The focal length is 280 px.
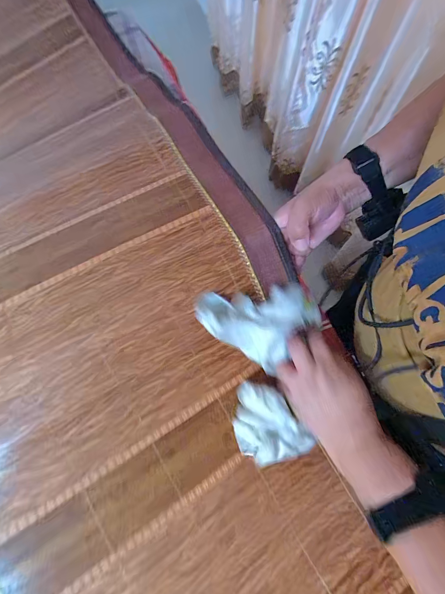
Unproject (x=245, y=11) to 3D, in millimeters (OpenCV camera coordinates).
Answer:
(102, -1279, 1259)

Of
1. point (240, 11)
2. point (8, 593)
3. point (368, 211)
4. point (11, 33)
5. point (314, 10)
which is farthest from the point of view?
point (240, 11)

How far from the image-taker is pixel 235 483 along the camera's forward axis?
31.3 centimetres

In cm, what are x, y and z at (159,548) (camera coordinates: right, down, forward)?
(-6.3, 25.1, 28.1)

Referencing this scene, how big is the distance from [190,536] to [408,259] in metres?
0.336

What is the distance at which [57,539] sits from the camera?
267 millimetres

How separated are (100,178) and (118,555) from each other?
425mm

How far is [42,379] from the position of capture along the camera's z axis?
28.4cm

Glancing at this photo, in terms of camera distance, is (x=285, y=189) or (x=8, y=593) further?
(x=285, y=189)

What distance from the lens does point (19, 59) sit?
28.32 inches

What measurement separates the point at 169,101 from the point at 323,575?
68.4cm

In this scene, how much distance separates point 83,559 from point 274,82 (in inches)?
56.78

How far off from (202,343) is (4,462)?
0.727 feet

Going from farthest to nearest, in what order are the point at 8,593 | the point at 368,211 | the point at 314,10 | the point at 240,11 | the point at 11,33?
1. the point at 240,11
2. the point at 314,10
3. the point at 11,33
4. the point at 368,211
5. the point at 8,593

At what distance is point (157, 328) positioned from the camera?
12.23 inches

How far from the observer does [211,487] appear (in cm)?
30.6

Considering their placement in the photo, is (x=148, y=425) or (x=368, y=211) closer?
(x=148, y=425)

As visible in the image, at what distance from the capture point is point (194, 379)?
0.330 metres

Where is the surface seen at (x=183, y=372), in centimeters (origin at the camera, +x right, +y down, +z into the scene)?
(-4.5, 8.8, 32.5)

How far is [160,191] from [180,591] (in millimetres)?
439

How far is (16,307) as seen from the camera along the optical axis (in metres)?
0.312

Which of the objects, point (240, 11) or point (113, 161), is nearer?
point (113, 161)

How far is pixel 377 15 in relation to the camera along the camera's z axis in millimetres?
634
